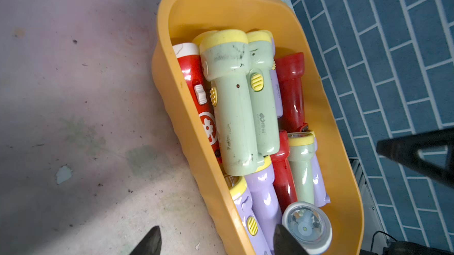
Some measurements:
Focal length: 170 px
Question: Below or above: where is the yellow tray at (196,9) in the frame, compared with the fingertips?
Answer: Above

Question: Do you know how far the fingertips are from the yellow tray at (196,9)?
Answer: 170mm

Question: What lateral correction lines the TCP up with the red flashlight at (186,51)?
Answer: Left by 29mm

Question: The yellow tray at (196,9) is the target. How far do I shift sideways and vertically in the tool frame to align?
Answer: Left by 20mm and up by 109mm

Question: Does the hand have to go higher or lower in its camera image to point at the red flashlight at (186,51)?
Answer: Up

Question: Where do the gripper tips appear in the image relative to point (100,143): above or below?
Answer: Below

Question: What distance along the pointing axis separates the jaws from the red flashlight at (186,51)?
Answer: 110mm

